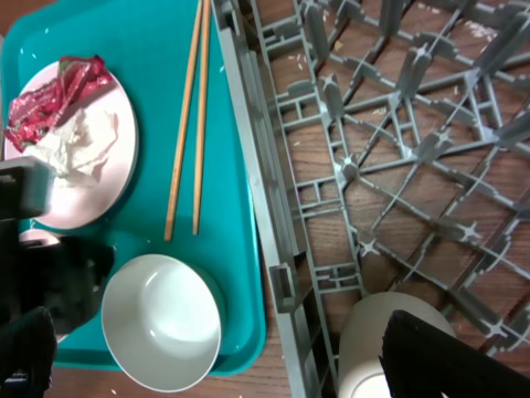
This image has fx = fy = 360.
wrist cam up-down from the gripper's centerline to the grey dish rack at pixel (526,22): 0.08 m up
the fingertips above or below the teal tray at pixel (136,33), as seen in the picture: below
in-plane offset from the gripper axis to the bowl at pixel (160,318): 0.06 m to the left and 0.19 m down
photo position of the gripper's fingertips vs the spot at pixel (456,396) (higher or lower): higher
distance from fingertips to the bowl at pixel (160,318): 0.28 m
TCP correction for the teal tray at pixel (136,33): 0.09 m to the left and 0.07 m up
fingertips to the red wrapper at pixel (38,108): 0.37 m
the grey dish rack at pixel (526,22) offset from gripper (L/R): 0.16 m to the right
